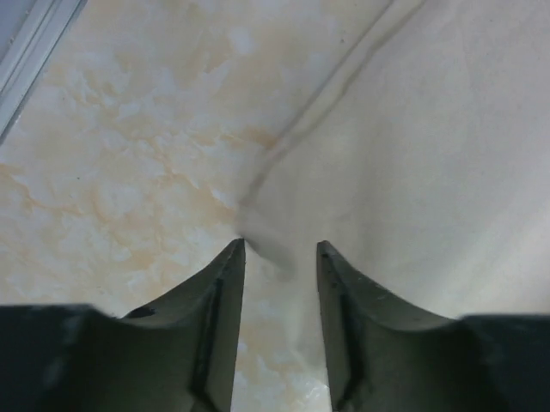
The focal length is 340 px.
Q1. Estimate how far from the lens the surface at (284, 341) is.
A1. Around 22 cm.

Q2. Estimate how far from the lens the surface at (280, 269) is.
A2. Around 21 cm.

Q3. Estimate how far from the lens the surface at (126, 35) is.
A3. Around 20 cm.

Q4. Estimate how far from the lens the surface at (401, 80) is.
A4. Around 20 cm.

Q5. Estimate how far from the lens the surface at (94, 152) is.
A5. Around 21 cm.

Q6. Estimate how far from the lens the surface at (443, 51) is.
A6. Around 19 cm.

